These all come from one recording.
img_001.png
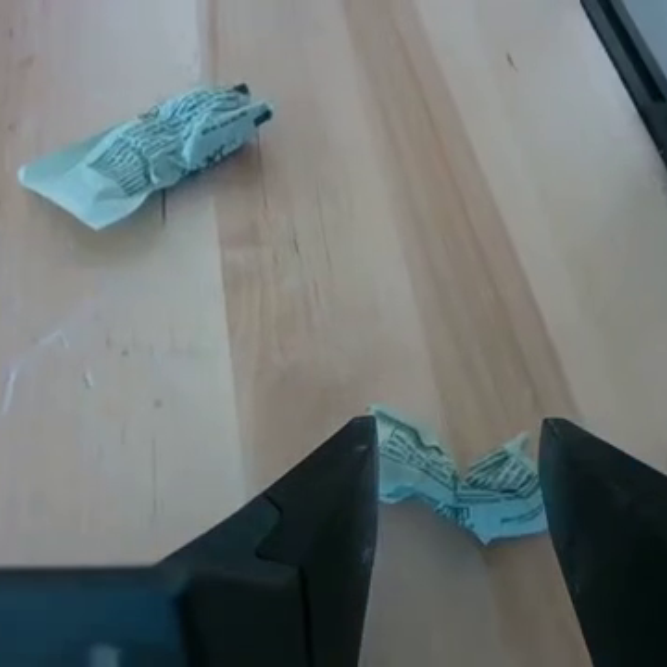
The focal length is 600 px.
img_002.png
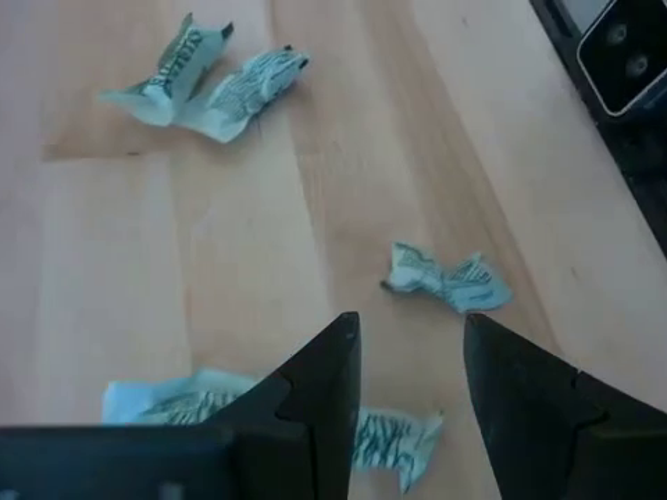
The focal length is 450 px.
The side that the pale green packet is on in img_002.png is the left.
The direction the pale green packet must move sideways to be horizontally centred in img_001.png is right.
